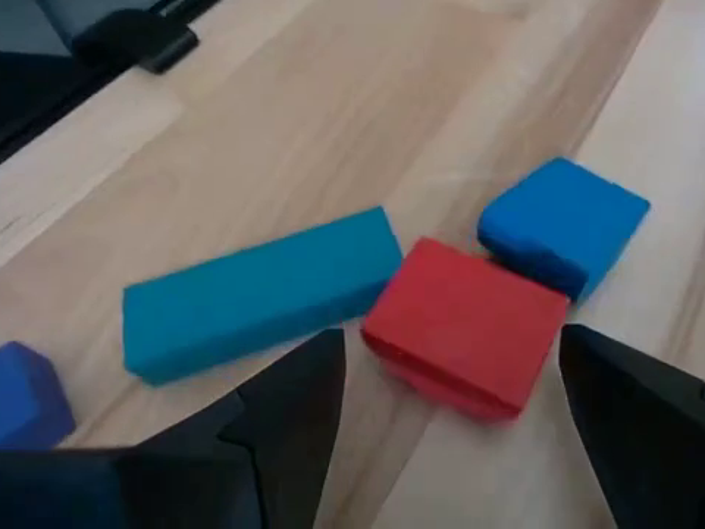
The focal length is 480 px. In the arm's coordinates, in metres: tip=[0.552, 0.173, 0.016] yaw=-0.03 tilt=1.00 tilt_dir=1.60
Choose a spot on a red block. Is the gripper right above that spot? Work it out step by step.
Red block: at (463, 329)
Spot straight below the gripper: (448, 347)
Offset right in the picture ~ 0.003 m
Offset up in the picture ~ 0.000 m
Picture right, in the arm's axes = (cos(yaw), sin(yaw)) = (cos(-0.03), sin(-0.03)) = (1.000, -0.030)
Picture up, in the arm's axes = (-sin(yaw), cos(yaw)) = (0.030, 1.000)
Move = offset right * picture right + offset up * picture up = 0.003 * (1.000, -0.030) + 0.000 * (0.030, 1.000) = (0.003, 0.000) m
New position = tip + move = (0.552, 0.173) + (0.003, 0.000) = (0.555, 0.173) m
Length of the move = sqrt(0.003**2 + 0.000**2) = 0.003 m
Lined up (within 0.02 m)? 0.003 < 0.02, so yes
